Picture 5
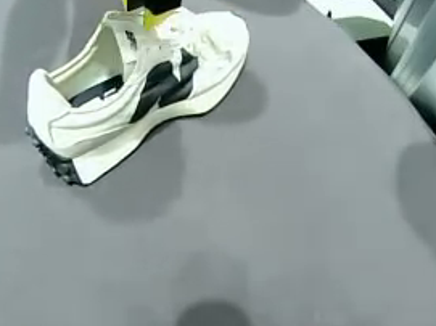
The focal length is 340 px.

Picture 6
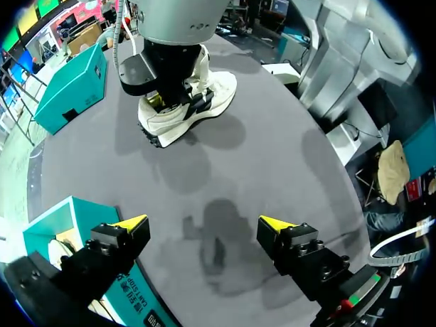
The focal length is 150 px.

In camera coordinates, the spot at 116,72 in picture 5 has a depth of three hundred fifty-two millimetres.
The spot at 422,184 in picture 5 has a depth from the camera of three hundred eighty millimetres.
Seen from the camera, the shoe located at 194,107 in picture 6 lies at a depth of three hundred four millimetres.
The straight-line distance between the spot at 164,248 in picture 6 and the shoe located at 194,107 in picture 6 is three hundred two millimetres.
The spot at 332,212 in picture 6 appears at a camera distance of three hundred four millimetres.
